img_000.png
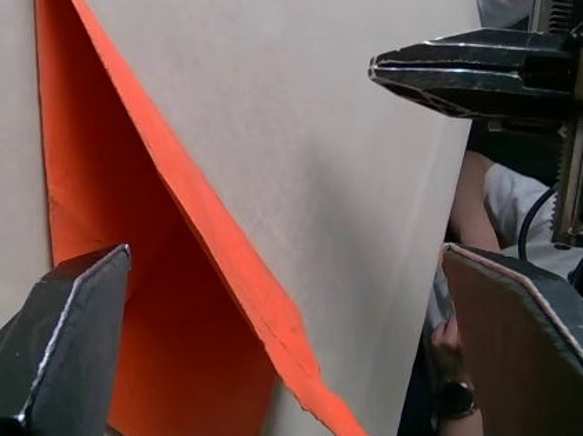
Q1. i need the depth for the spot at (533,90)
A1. Roughly 198 mm.

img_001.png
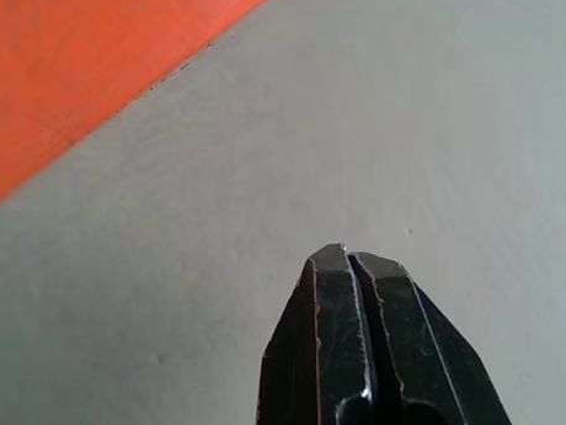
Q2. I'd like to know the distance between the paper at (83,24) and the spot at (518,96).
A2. Roughly 139 mm.

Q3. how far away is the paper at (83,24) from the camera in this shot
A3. Roughly 140 mm.

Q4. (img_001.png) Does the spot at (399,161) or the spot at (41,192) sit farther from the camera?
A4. The spot at (399,161).

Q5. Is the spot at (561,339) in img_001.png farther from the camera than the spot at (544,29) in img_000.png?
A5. No.

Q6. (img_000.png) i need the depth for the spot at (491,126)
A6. Roughly 207 mm.

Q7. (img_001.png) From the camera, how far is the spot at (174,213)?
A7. Roughly 130 mm.

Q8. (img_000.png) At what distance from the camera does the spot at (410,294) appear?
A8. Roughly 335 mm.

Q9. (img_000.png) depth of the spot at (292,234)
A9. Roughly 221 mm.

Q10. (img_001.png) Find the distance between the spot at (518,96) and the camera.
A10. Roughly 158 mm.

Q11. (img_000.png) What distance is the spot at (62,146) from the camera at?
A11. Roughly 122 mm.

